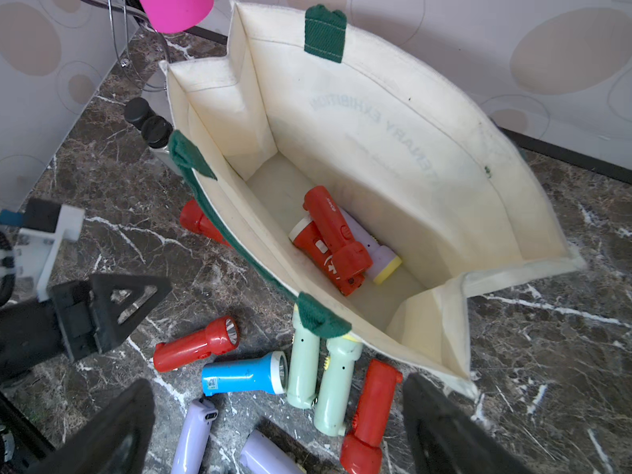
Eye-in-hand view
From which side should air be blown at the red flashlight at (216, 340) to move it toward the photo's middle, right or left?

Left

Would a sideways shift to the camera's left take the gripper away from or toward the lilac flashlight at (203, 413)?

Toward

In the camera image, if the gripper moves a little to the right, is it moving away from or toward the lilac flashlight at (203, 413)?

Away from

